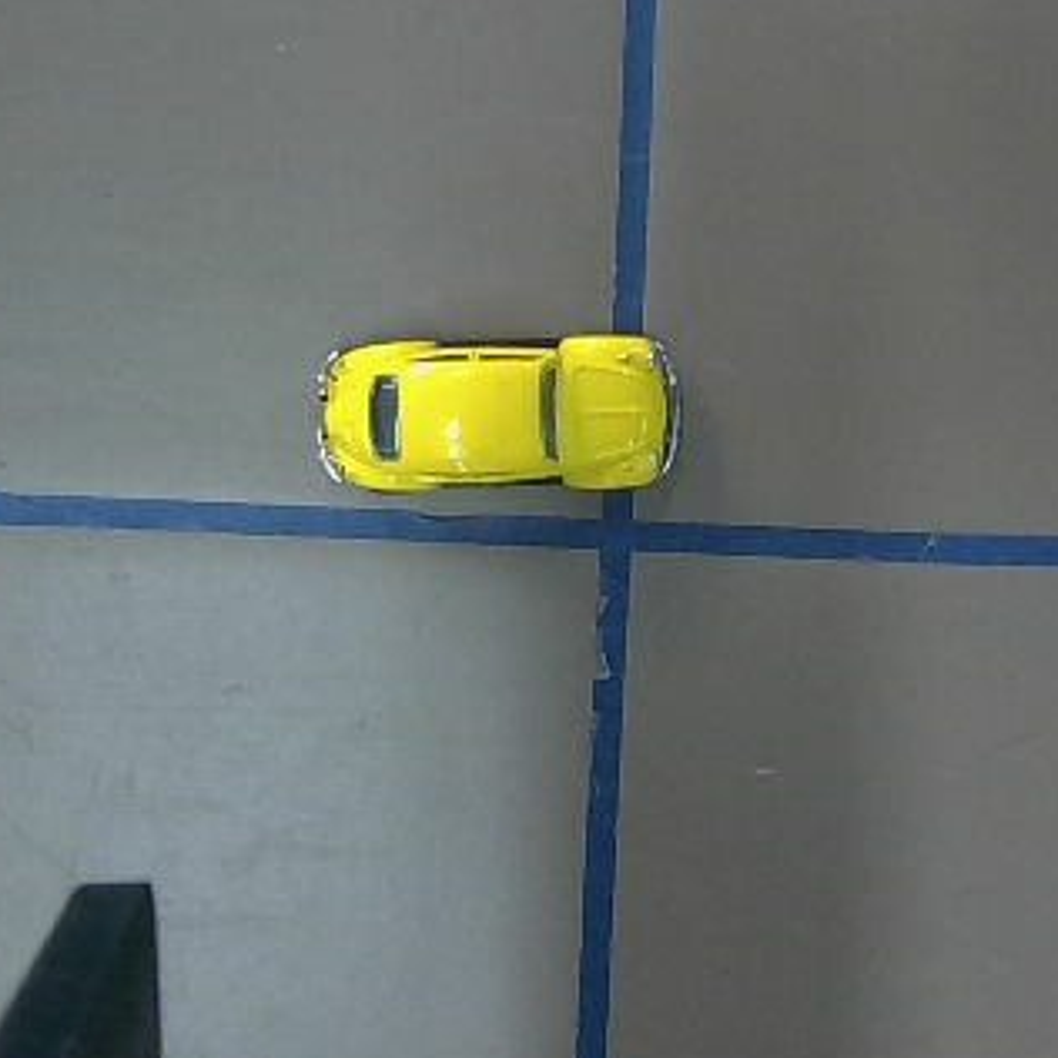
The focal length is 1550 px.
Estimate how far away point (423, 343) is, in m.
0.498
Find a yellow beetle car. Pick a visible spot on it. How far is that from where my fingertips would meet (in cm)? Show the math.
Where the fingertips would meet: at (617, 919), depth ≈ 16.0 cm
Yellow beetle car: at (580, 410), depth ≈ 46.5 cm
Ahead = object depth − fingertip depth = 46.5 − 16.0 = 30.5 cm
Right of the fingertips ≈ 1.1 cm
Down from the fingertips ≈ -4.2 cm
Total distance = √(ahead² + right² + down²) = √(30.5² + 1.1² + (-4.2)²) = 30.8 cm
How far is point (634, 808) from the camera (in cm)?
50.0
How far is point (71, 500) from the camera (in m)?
0.497
